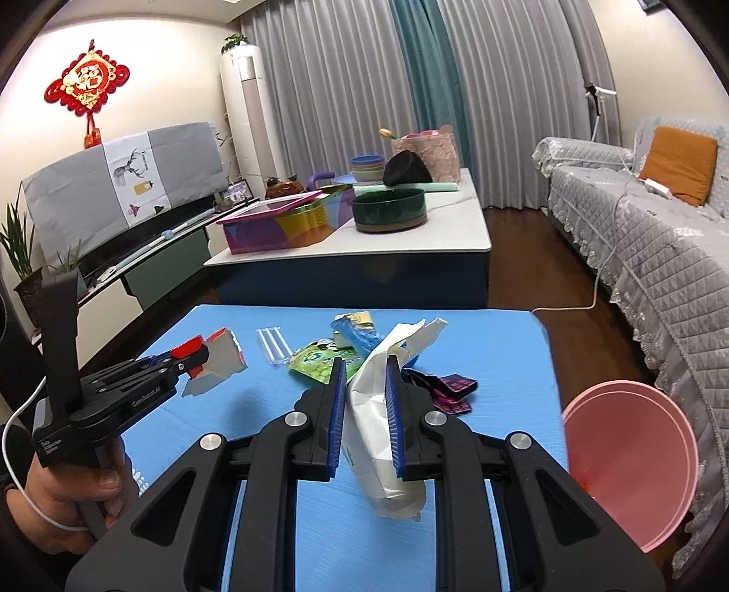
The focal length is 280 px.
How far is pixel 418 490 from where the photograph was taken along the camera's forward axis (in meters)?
0.092

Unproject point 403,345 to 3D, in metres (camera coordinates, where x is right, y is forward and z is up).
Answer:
(0.019, 0.132, -0.022)

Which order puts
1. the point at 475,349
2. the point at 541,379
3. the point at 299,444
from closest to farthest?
the point at 299,444
the point at 541,379
the point at 475,349

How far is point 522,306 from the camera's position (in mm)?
887

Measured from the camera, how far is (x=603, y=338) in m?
0.641

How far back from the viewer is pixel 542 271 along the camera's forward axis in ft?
3.479

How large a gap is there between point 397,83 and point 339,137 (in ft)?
2.204

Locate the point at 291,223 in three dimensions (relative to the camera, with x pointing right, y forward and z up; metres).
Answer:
(-0.132, 0.483, 0.137)

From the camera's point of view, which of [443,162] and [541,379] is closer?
[541,379]

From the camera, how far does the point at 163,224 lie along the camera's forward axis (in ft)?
4.166

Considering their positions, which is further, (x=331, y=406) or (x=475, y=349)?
(x=475, y=349)

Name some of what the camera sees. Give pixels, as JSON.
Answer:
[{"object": "round pink plastic bin", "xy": [633, 464]}]

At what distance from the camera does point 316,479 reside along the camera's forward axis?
0.066 meters

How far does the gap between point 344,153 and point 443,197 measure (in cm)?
171.6

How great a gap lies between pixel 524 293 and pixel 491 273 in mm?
209

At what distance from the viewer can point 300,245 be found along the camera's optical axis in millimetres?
500

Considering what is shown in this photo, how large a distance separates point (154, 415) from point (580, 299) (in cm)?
126.7

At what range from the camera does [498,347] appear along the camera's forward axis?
331 mm
